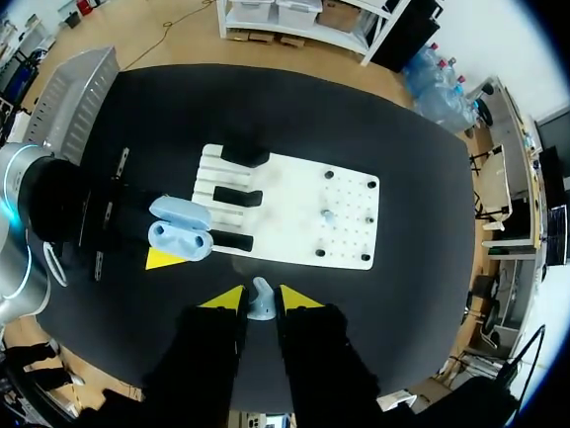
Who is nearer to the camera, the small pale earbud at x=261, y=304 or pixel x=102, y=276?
small pale earbud at x=261, y=304
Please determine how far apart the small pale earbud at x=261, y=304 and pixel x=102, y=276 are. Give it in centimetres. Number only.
33.8
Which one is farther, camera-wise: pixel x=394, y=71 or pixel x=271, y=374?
pixel x=394, y=71
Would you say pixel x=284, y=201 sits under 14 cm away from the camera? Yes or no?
no
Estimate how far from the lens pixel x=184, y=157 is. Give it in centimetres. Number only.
28.9
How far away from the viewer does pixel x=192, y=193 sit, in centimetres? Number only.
28.7
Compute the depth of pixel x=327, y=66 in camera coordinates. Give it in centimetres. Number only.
123.2
